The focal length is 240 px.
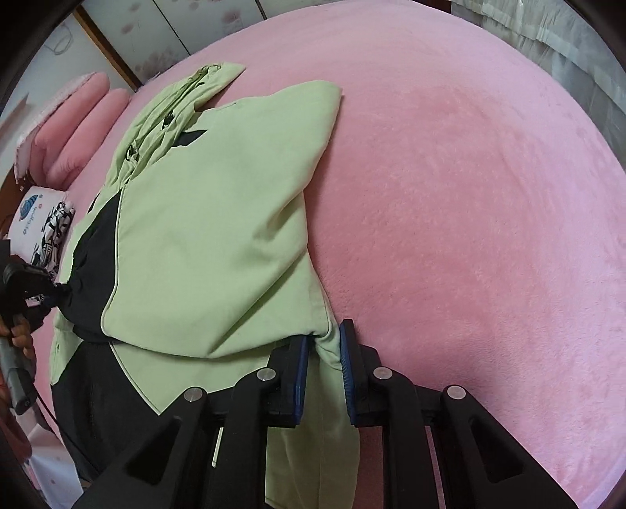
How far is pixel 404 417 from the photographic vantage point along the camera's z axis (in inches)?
2.30

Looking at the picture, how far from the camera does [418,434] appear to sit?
51 mm

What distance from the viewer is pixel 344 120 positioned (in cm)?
17.6

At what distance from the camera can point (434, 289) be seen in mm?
119

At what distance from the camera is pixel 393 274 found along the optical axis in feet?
0.42

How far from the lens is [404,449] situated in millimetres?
47

